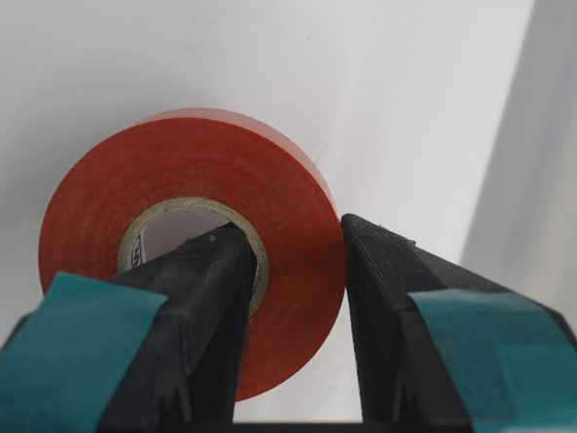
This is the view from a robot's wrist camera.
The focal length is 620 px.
Prompt: distance the tape at (200, 160) and the spot at pixel (288, 233)
I need it in metres.
Response: Around 0.026 meters.

Prompt: At what distance from the camera does the spot at pixel (11, 264) appear in metres?
Response: Depth: 0.186 meters.

Prompt: Depth reading at the tape at (200, 160) in metres?
Response: Its depth is about 0.136 meters.

Prompt: Say which is more distant from the camera: the spot at pixel (534, 240) or the spot at pixel (343, 269).
Response: The spot at pixel (534, 240) lies farther out.

Prompt: depth check: the spot at pixel (134, 348) beyond the spot at pixel (150, 169)?
Response: no

Prompt: How far back from the lens is the spot at pixel (288, 233) in metres?
Response: Looks like 0.142 meters.

Prompt: Check: the spot at pixel (546, 236) nearer than 0.074 meters to camera?
Response: no

